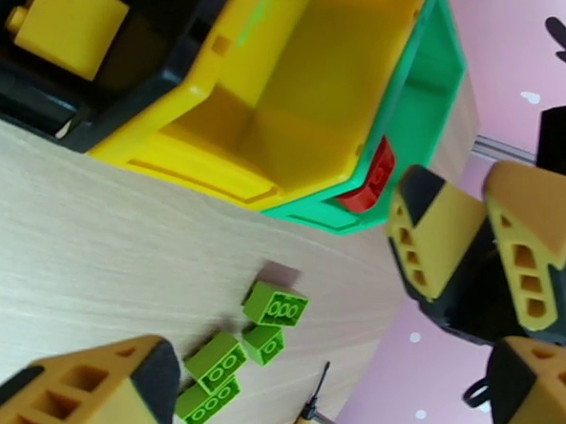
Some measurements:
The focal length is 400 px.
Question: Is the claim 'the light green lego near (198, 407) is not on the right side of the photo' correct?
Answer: yes

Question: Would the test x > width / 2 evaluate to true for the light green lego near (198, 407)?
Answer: no

